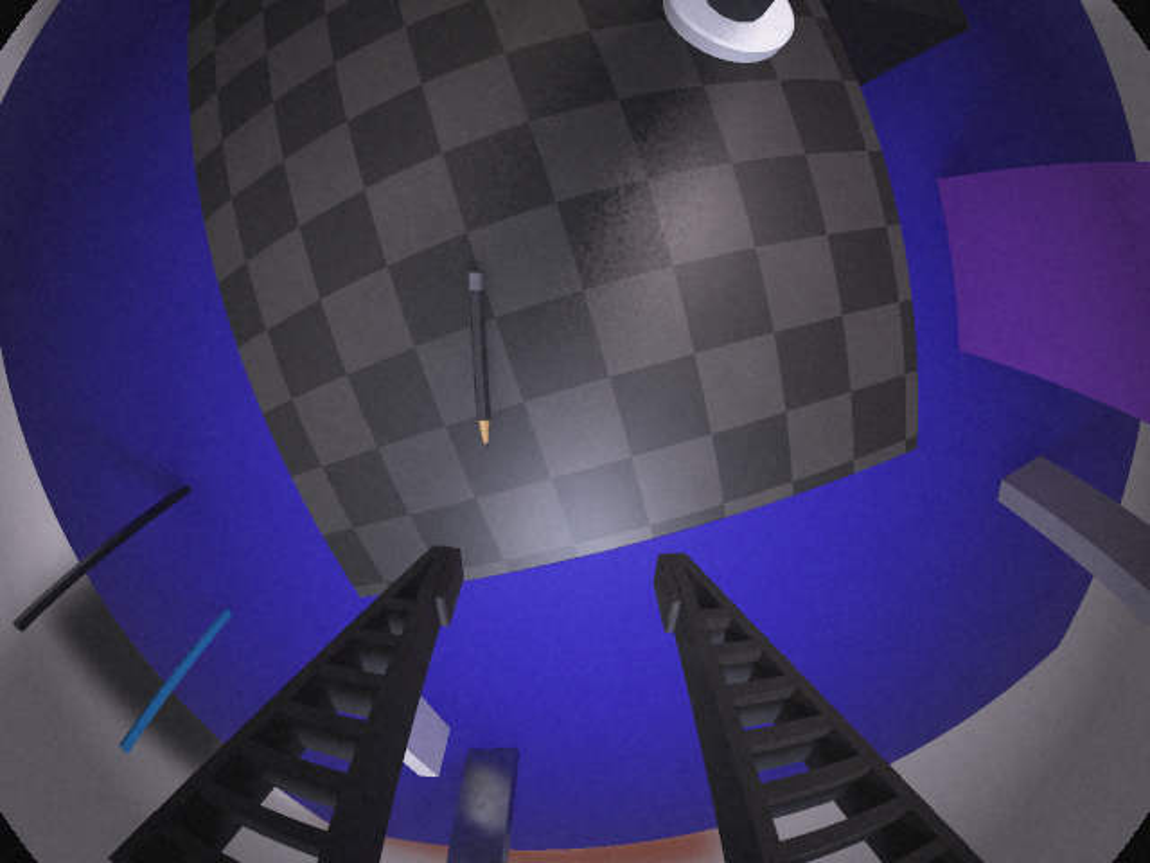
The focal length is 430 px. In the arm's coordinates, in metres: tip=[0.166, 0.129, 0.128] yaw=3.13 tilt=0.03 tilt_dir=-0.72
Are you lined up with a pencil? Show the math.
Pencil: at (480, 353)
Spot straight below the gripper: (571, 388)
Gap right in the picture ≈ -0.057 m
Gap up in the picture ≈ 0.023 m
Picture right, in the arm's axes = (cos(yaw), sin(yaw)) = (cos(3.13), sin(3.13)) = (-1.000, 0.012)
Picture up, in the arm's axes = (-sin(yaw), cos(yaw)) = (-0.012, -1.000)
Move = gap right * picture right + gap up * picture up = -0.057 * (-1.000, 0.012) + 0.023 * (-0.012, -1.000) = (0.057, -0.024) m
New position = tip + move = (0.166, 0.129) + (0.057, -0.024) = (0.223, 0.105) m
Length of the move = sqrt(0.057^2 + (-0.024)^2) = 0.062 m
Lined up (within 0.02 m)? 0.062 >= 0.02, so no
